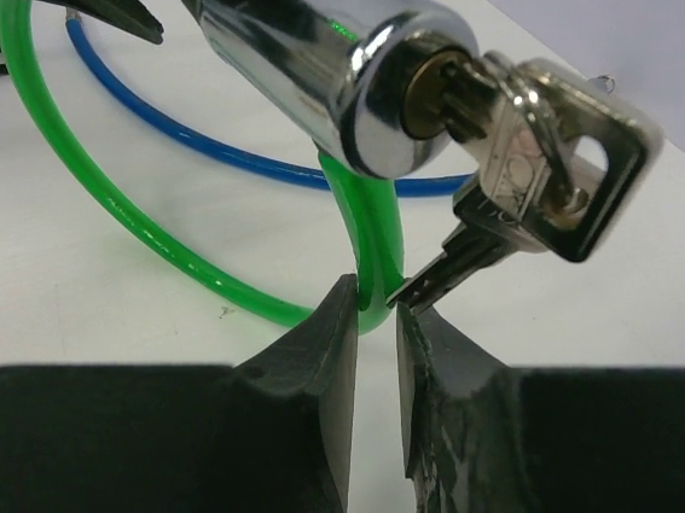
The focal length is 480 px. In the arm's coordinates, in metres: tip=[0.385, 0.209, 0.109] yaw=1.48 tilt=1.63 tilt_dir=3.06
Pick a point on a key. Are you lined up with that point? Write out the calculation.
Key: at (556, 181)
Going straight down, the gripper lands at: (336, 415)
Gap right in the image ≈ 0.011 m
Gap up in the image ≈ -0.039 m, ignoring height (the point only appears above the landing spot because of the viewpoint)
Image right, in the arm's axes = (cos(yaw), sin(yaw)) = (cos(1.48), sin(1.48)) = (0.091, 0.996)
Image up, in the arm's axes = (-sin(yaw), cos(yaw)) = (-0.996, 0.091)
Move = gap right × image right + gap up × image up = 0.011 × (0.091, 0.996) + (-0.039) × (-0.996, 0.091) = (0.040, 0.007) m
New position = tip + move = (0.385, 0.209) + (0.040, 0.007) = (0.425, 0.216) m
Distance to move = √(0.040² + 0.007²) = 0.041 m
Lined up (within 0.02 m)? 0.041 ≥ 0.02, so no
